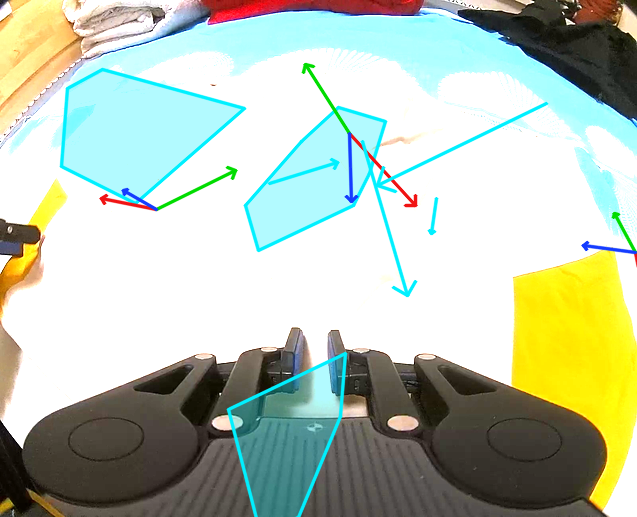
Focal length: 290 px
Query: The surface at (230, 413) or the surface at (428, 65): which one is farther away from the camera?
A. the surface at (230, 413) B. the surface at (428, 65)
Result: B. the surface at (428, 65)
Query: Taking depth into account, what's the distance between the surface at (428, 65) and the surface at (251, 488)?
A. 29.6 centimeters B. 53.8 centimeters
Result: B. 53.8 centimeters
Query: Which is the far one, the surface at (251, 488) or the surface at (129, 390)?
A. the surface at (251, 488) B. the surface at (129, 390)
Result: B. the surface at (129, 390)
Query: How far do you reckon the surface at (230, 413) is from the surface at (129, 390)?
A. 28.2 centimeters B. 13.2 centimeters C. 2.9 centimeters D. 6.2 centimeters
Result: C. 2.9 centimeters
